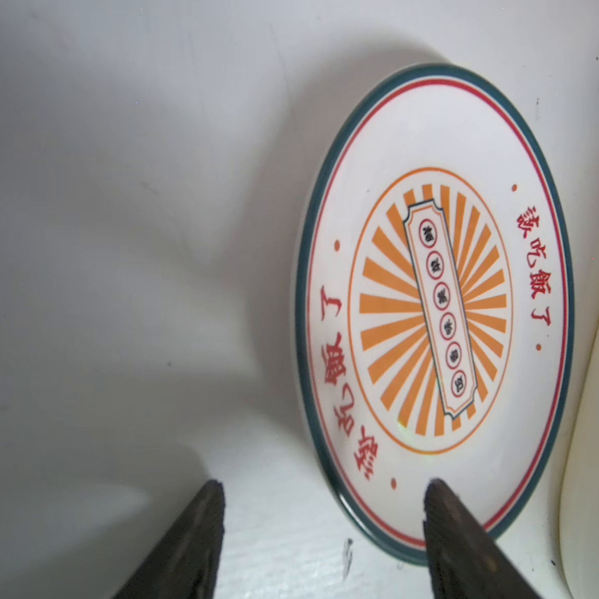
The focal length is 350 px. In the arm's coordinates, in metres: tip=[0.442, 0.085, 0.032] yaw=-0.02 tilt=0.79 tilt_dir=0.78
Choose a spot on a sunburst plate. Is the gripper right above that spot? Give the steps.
Sunburst plate: at (433, 308)
Where the gripper would land: (285, 475)
Error right in the image: about 0.066 m
Error up in the image: about 0.050 m
Image right, in the arm's axes = (cos(yaw), sin(yaw)) = (cos(-0.02), sin(-0.02)) = (1.000, -0.020)
Image up, in the arm's axes = (-sin(yaw), cos(yaw)) = (0.020, 1.000)
Move = error right * image right + error up * image up = 0.066 * (1.000, -0.020) + 0.050 * (0.020, 1.000) = (0.067, 0.049) m
New position = tip + move = (0.442, 0.085) + (0.067, 0.049) = (0.509, 0.134) m
Length of the move = sqrt(0.067^2 + 0.049^2) = 0.083 m
Lined up (within 0.02 m)? 0.083 >= 0.02, so no
